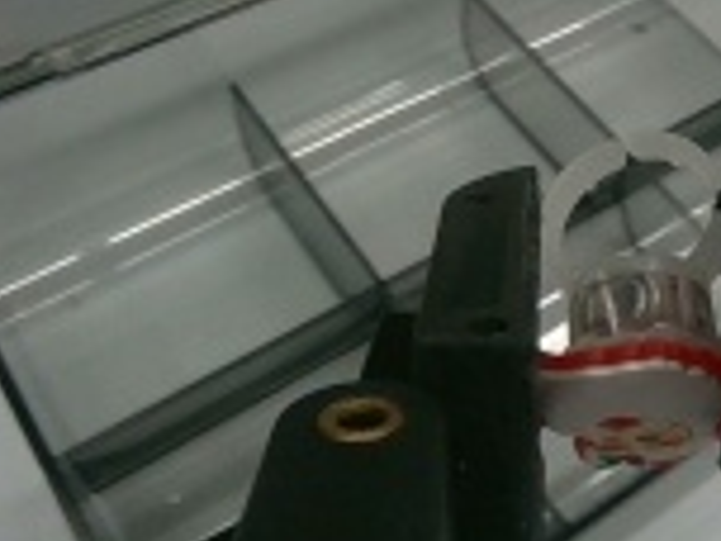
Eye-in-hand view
In this photo, of the point at <21, 106> and the point at <656, 54>, the more distant one is the point at <656, 54>.
Of the point at <211, 187> and the point at <215, 386>, the more distant from the viewpoint is the point at <211, 187>.
Judging by eye, the point at <11, 253> is 0.227 m from the camera.
The vector from the point at <215, 386> to the point at <656, 54> has a length of 0.137 m.
The point at <120, 59> has a depth from the camera of 0.206 m.
From where the picture was taken, the point at <305, 372> is about 0.203 m away.
